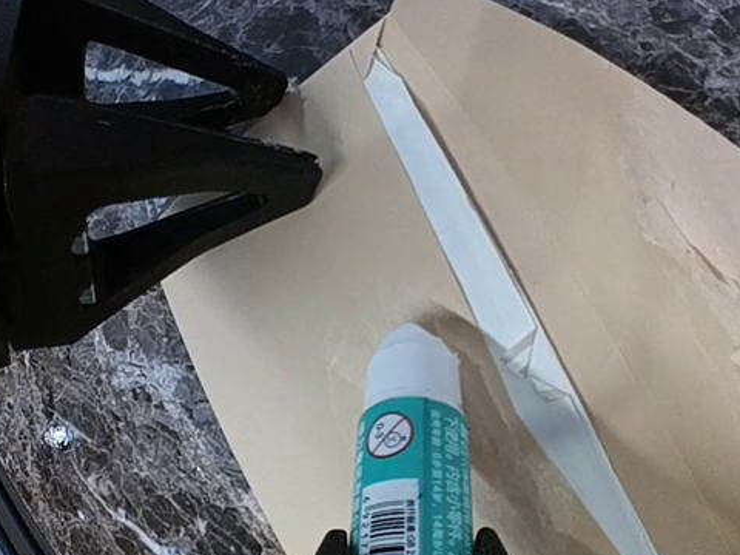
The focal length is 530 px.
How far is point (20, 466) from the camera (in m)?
0.204
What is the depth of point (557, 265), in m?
0.117
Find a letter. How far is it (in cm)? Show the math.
Location: (461, 236)
Opposite edges: (502, 372), (553, 346)
Span in pixels = √((553 − 502)² + (372 − 346)²) = 57 px
Physical span ≈ 1.3 cm
Depth = focal length × physical span / span in pixels = 530 × 1.3 / 57 = 12.1 cm
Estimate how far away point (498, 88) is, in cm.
12.6
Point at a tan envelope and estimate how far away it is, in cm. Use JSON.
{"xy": [654, 221], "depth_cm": 11.0}
